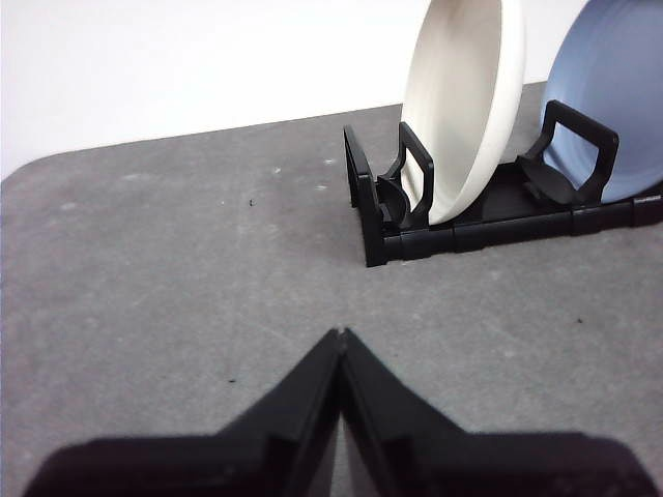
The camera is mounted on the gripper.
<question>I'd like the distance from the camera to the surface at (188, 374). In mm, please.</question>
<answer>Roughly 293 mm</answer>
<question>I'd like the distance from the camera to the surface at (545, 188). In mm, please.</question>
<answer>Roughly 405 mm</answer>
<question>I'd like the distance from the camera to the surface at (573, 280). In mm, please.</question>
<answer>Roughly 328 mm</answer>
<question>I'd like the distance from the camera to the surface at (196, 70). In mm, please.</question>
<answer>Roughly 679 mm</answer>
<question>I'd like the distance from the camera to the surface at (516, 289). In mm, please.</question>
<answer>Roughly 326 mm</answer>
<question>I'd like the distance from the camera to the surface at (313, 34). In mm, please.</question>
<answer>Roughly 668 mm</answer>
